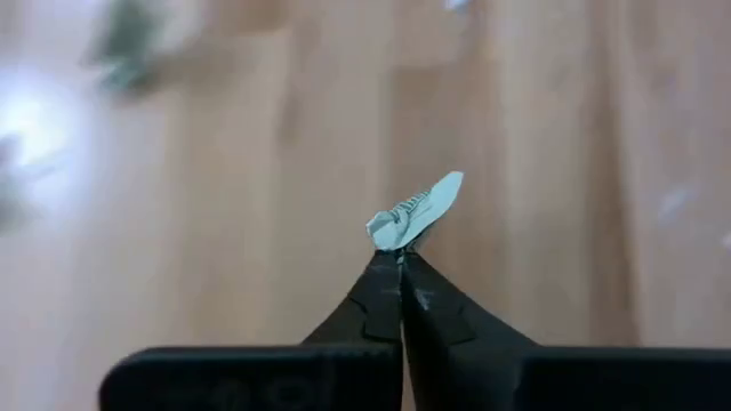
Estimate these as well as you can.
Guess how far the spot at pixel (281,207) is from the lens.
14.9 centimeters.
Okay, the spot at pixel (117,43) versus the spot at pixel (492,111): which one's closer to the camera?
The spot at pixel (492,111).
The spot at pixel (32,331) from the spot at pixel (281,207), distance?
11.8 centimeters.
